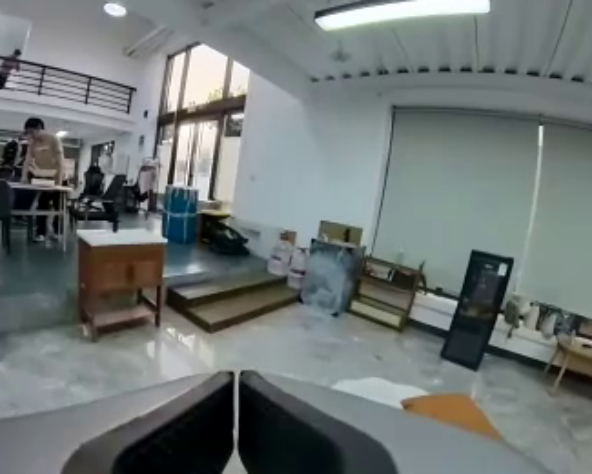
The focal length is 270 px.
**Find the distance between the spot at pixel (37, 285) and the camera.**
Approximately 1.60 m.

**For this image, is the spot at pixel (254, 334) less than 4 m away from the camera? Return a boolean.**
True

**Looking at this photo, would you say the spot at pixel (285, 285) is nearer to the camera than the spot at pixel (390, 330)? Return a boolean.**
False

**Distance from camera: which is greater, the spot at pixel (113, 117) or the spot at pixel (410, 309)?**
The spot at pixel (113, 117).

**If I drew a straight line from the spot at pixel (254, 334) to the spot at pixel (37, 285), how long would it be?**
Approximately 1.90 m.

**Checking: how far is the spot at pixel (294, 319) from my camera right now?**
Approximately 2.82 m.

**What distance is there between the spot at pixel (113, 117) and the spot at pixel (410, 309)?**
Approximately 8.22 m.

